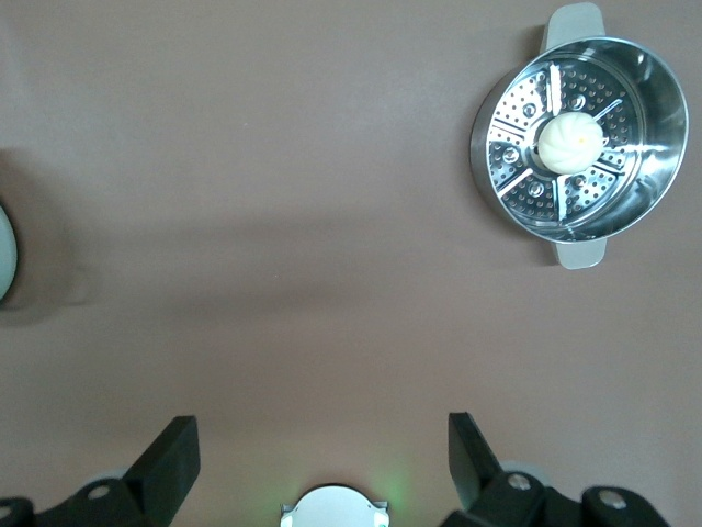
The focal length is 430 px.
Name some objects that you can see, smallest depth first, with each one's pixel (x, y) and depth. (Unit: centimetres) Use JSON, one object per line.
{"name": "metal steamer pot", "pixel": [575, 146], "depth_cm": 52.6}
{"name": "white egg", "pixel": [569, 143], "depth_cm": 52.7}
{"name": "pale green round object", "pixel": [8, 243], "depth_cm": 57.8}

